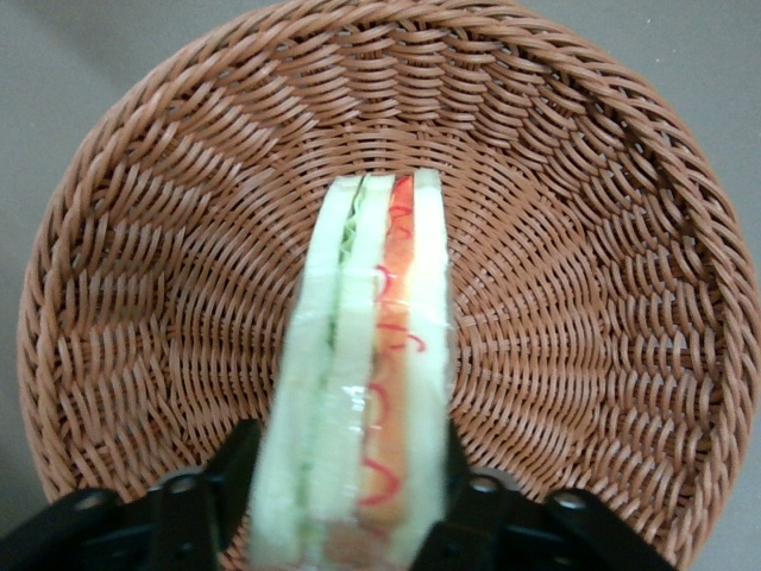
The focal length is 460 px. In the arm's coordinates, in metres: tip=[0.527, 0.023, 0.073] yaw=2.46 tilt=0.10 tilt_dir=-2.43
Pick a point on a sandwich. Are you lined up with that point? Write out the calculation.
Sandwich: at (369, 357)
Spot straight below the gripper: (349, 439)
Error right in the image ≈ 0.007 m
Error up in the image ≈ 0.034 m
Image right, in the arm's axes = (cos(yaw), sin(yaw)) = (cos(2.46), sin(2.46)) = (-0.777, 0.630)
Image up, in the arm's axes = (-sin(yaw), cos(yaw)) = (-0.630, -0.777)
Move = error right × image right + error up × image up = 0.007 × (-0.777, 0.630) + 0.034 × (-0.630, -0.777) = (-0.027, -0.022) m
New position = tip + move = (0.527, 0.023) + (-0.027, -0.022) = (0.500, 0.001) m
Length of the move = √((-0.027)² + (-0.022)²) = 0.035 m
Lined up (within 0.02 m)? 0.035 ≥ 0.02, so no
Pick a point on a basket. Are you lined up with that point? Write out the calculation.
Basket: at (571, 238)
Spot straight below the gripper: (349, 439)
Error right in the image ≈ 0.104 m
Error up in the image ≈ 0.073 m
Image right, in the arm's axes = (cos(yaw), sin(yaw)) = (cos(2.46), sin(2.46)) = (-0.777, 0.630)
Image up, in the arm's axes = (-sin(yaw), cos(yaw)) = (-0.630, -0.777)
Move = error right × image right + error up × image up = 0.104 × (-0.777, 0.630) + 0.073 × (-0.630, -0.777) = (-0.127, 0.009) m
New position = tip + move = (0.527, 0.023) + (-0.127, 0.009) = (0.400, 0.032) m
Length of the move = √((-0.127)² + 0.009²) = 0.127 m
Lined up (within 0.02 m)? 0.127 ≥ 0.02, so no
